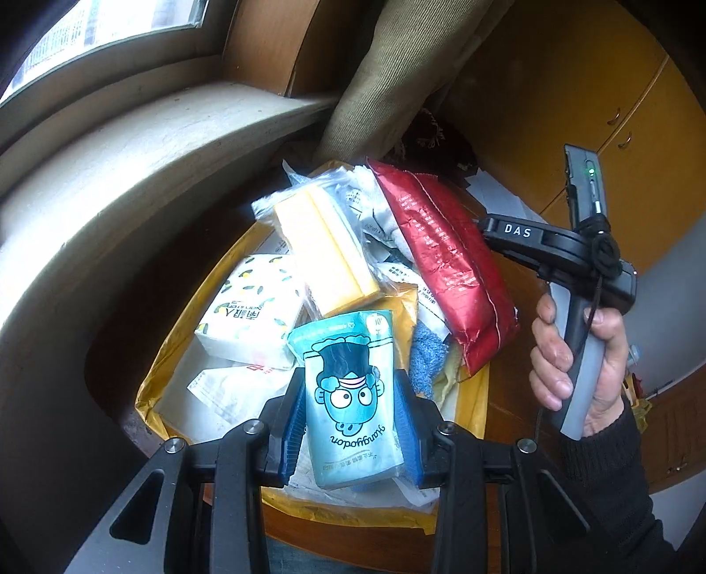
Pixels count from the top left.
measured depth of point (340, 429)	100 millimeters
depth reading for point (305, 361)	112 millimeters
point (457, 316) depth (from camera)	150 millimeters
